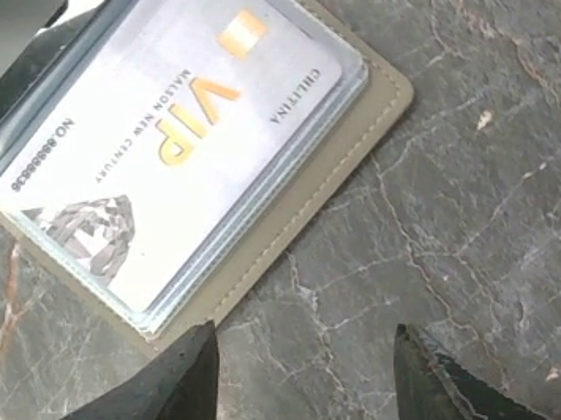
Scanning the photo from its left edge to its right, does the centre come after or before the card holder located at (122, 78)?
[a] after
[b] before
[a]
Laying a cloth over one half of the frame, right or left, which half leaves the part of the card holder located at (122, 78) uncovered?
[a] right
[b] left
[a]
